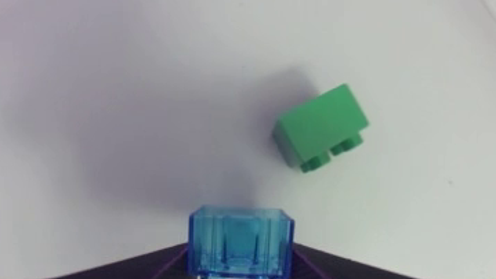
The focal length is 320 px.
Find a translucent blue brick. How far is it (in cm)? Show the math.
Location: (243, 245)
Edge pixels: (188, 244), (292, 250)
Span in the image = sqrt((292 - 188)^2 + (250 - 244)^2) = 104 px
Real span: about 3.1 cm
Distance from the camera = focal length * real span / span in the image = 320 * 3.1 / 104 = 9.5 cm
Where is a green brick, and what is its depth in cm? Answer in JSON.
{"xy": [323, 127], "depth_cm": 11.3}
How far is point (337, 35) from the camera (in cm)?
15.0
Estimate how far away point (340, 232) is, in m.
0.14
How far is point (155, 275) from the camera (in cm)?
6.4
